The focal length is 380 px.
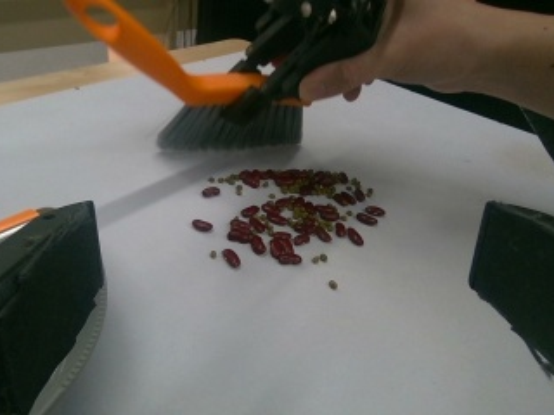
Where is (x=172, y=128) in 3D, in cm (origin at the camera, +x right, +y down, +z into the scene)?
(-9.3, -6.9, 32.5)

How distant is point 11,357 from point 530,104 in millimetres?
337

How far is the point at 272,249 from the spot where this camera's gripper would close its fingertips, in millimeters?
152

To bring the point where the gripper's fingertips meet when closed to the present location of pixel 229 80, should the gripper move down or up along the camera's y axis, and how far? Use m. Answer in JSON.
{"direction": "up", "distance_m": 0.100}

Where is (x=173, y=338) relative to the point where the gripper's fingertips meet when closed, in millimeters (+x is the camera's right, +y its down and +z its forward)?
(-56, 68, 85)

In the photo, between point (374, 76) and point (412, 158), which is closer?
point (374, 76)

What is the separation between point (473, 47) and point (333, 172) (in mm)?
147

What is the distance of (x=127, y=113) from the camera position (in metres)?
0.379

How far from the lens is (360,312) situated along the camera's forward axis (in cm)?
23.7

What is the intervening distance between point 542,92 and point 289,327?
0.239 m

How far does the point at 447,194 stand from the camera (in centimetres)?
36.8

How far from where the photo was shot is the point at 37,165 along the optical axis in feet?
0.940

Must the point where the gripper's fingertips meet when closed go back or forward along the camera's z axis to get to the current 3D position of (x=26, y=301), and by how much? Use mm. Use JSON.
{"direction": "back", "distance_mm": 52}

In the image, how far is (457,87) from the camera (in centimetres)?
28.5

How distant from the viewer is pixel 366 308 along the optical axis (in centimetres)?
24.0

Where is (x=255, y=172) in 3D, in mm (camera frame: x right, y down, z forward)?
(-20, -31, 334)

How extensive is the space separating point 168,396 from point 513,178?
40.7cm

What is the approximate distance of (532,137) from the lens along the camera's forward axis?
52.1 cm

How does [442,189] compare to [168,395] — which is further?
[442,189]

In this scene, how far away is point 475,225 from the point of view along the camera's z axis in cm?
33.7

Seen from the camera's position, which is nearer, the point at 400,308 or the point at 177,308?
the point at 177,308

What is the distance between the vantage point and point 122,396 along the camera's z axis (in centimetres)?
16.9

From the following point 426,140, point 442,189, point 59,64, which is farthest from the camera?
point 59,64

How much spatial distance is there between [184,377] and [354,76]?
21.3cm

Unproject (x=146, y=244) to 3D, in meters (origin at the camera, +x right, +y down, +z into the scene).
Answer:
(-0.087, 0.025, 0.244)

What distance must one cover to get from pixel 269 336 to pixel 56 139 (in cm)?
25.9

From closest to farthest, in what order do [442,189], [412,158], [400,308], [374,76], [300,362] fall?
[300,362], [400,308], [374,76], [442,189], [412,158]
